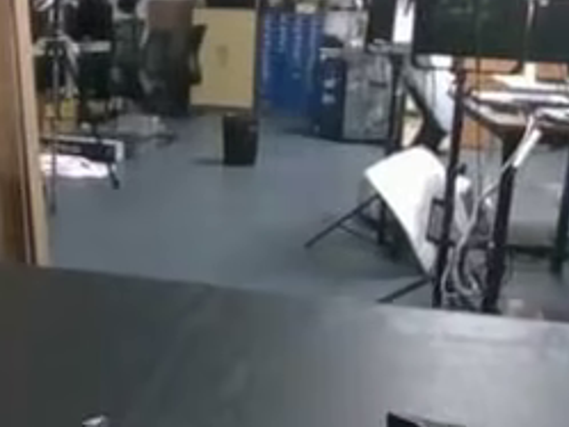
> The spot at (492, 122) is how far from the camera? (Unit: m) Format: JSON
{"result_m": 2.237}
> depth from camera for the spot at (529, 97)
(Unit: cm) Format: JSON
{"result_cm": 274.1}
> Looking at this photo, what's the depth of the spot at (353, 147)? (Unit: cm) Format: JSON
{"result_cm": 616.5}
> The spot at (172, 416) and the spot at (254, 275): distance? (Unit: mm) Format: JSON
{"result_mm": 2672}
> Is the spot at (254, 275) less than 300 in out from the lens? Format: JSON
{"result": true}
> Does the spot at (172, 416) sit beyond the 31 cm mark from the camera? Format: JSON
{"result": true}
